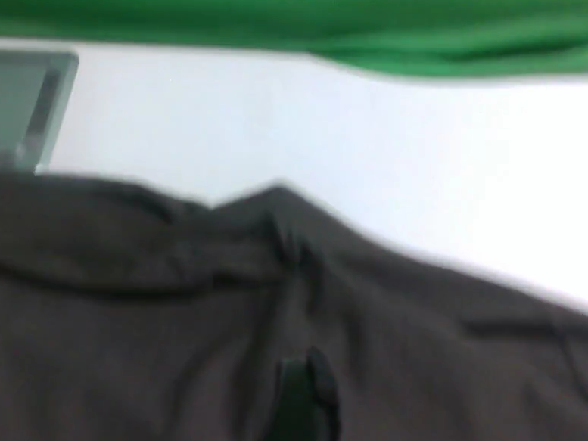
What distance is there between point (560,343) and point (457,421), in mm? about 77 millimetres
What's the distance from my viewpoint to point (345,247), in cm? about 40.3 centimetres
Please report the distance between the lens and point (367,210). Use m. about 0.437 metres
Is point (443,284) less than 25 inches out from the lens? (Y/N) Y
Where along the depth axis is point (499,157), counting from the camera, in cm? about 46.0 centimetres
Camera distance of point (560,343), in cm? about 38.5 centimetres
